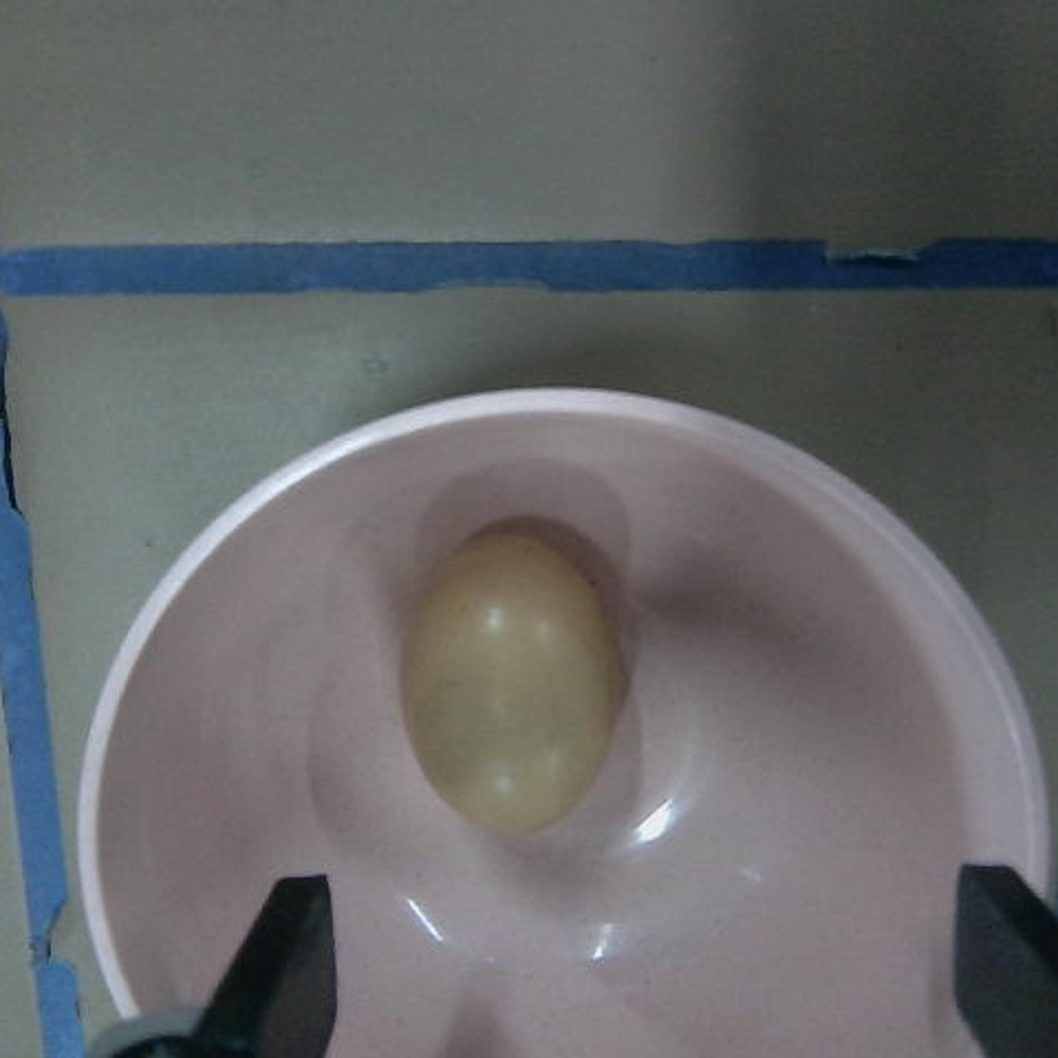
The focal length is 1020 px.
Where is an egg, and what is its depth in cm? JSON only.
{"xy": [514, 673], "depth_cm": 18.7}
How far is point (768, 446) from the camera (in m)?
0.147
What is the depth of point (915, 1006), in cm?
16.8
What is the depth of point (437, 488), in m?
0.195
